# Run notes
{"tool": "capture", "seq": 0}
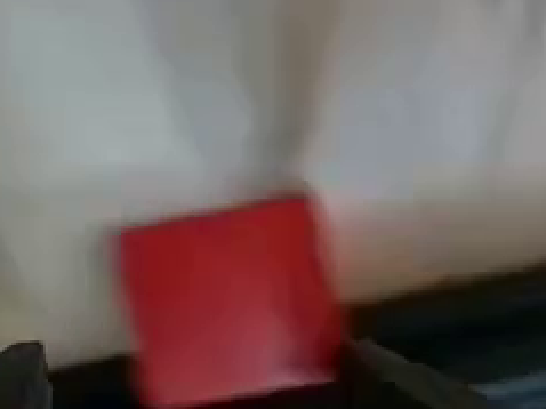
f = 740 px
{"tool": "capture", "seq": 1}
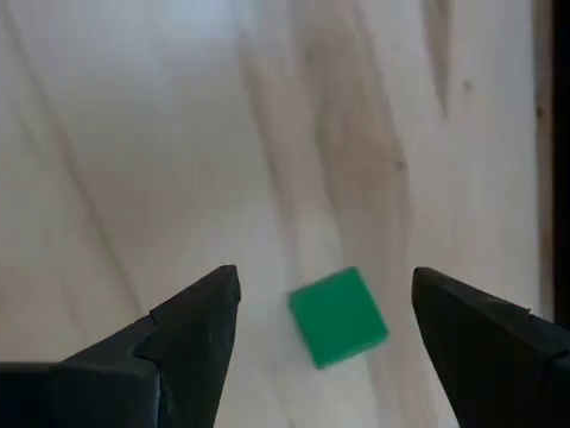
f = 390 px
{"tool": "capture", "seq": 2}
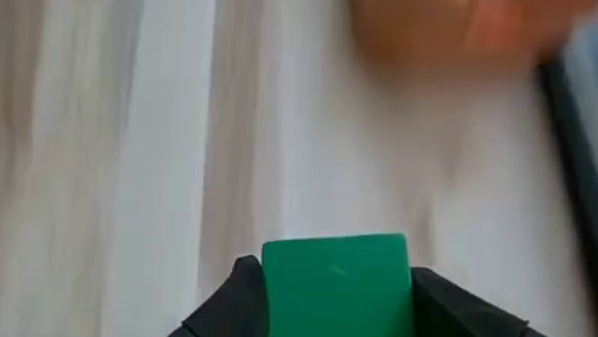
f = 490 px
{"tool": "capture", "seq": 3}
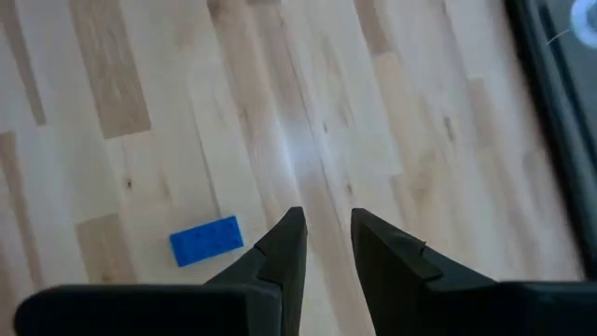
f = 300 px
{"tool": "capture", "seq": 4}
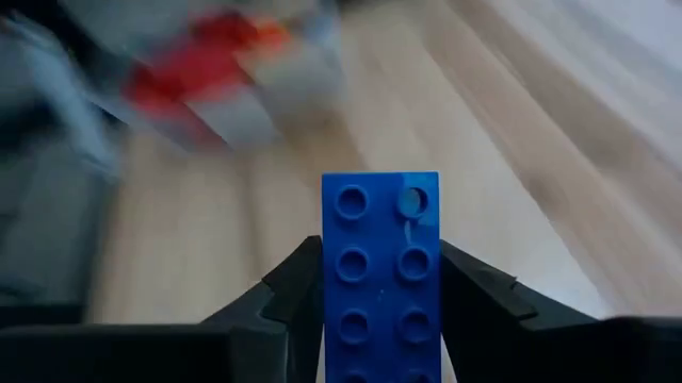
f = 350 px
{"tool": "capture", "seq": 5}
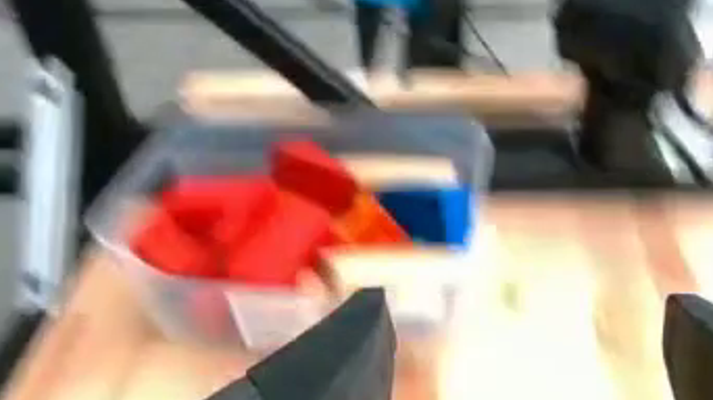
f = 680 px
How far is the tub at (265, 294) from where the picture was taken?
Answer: 358 mm from the camera.
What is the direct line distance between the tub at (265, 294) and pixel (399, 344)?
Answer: About 77 mm, straight-line.
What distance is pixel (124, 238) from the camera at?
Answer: Roughly 400 mm from the viewpoint.
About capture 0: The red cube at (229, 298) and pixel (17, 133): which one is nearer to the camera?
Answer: Pretty sure it's pixel (17, 133).
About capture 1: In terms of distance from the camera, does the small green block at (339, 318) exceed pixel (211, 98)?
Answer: Yes
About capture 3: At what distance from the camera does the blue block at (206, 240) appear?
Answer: Looks like 297 mm.
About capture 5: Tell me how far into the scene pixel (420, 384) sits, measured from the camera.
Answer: Around 367 mm.
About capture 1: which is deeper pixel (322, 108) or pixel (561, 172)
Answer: Farther: pixel (561, 172)
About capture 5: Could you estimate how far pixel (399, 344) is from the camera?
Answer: Somewhere near 375 mm.
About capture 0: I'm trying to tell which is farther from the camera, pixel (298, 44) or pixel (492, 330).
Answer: Pixel (492, 330) is farther.
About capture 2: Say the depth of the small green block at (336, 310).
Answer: Maybe 92 mm.
